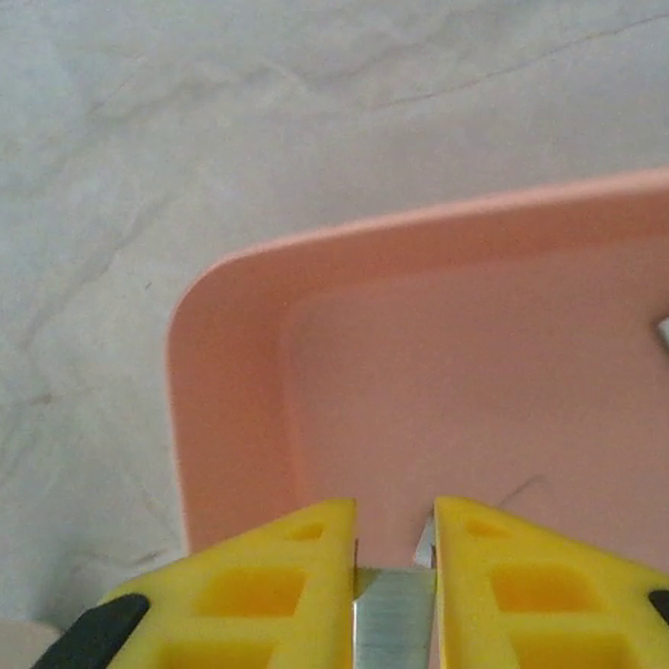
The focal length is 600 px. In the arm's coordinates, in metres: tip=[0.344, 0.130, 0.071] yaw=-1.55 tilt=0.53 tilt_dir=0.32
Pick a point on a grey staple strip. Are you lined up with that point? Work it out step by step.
Grey staple strip: pixel (392, 623)
Going straight down, the gripper lands at: (433, 453)
Error right in the image ≈ -0.001 m
Error up in the image ≈ -0.018 m
Image right, in the arm's axes = (cos(yaw), sin(yaw)) = (cos(-1.55), sin(-1.55)) = (0.021, -1.000)
Image up, in the arm's axes = (-sin(yaw), cos(yaw)) = (1.000, 0.021)
Move = error right × image right + error up × image up = -0.001 × (0.021, -1.000) + (-0.018) × (1.000, 0.021) = (-0.018, 0.001) m
Target = tip + move = (0.344, 0.130) + (-0.018, 0.001) = (0.326, 0.131) m
Length of the move = √((-0.018)² + 0.001²) = 0.018 m
Lined up (within 0.02 m)? 0.018 < 0.02, so yes
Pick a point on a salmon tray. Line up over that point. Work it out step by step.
Salmon tray: pixel (230, 378)
Going straight down, the gripper lands at: (433, 453)
Error right in the image ≈ -0.043 m
Error up in the image ≈ 0.020 m
Image right, in the arm's axes = (cos(yaw), sin(yaw)) = (cos(-1.55), sin(-1.55)) = (0.021, -1.000)
Image up, in the arm's axes = (-sin(yaw), cos(yaw)) = (1.000, 0.021)
Move = error right × image right + error up × image up = -0.043 × (0.021, -1.000) + 0.020 × (1.000, 0.021) = (0.019, 0.043) m
Target = tip + move = (0.344, 0.130) + (0.019, 0.043) = (0.363, 0.173) m
Length of the move = √(0.019² + 0.043²) = 0.047 m
Lined up before moving (within 0.02 m)? 0.047 ≥ 0.02, so no
